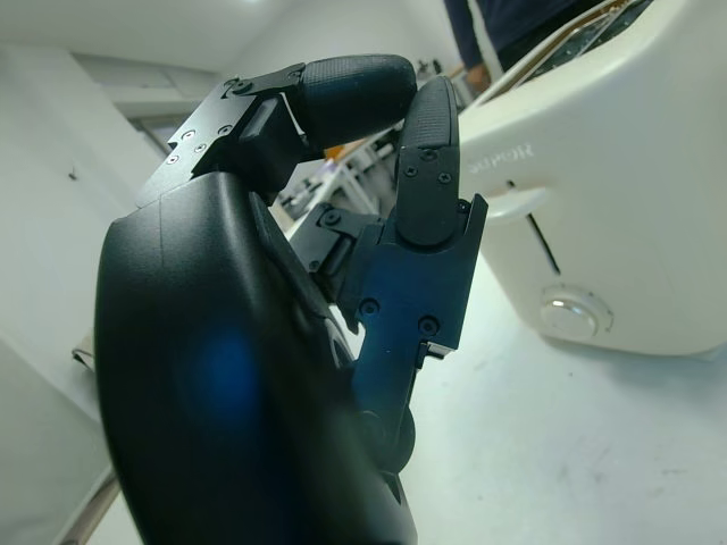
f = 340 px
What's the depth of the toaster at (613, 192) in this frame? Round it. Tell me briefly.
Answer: The camera depth at the toaster at (613, 192) is 15 centimeters.
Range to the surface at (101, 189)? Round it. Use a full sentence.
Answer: From where the picture was taken, the surface at (101, 189) is about 162 centimeters away.
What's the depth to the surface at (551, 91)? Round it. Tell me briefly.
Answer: The depth of the surface at (551, 91) is 15 centimeters.
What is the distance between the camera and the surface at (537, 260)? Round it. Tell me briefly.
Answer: The surface at (537, 260) sits 20 centimeters from the camera.
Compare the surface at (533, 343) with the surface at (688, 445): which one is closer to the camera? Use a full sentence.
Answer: Of the two, the surface at (533, 343) and the surface at (688, 445), the one nearest the camera is the surface at (688, 445).
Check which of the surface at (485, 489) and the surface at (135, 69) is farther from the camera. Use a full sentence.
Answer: Of the pair the surface at (485, 489) and the surface at (135, 69), the one farther out is the surface at (135, 69).
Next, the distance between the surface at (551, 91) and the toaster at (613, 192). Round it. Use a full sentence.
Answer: A straight line from the surface at (551, 91) to the toaster at (613, 192) would be 5 centimeters long.
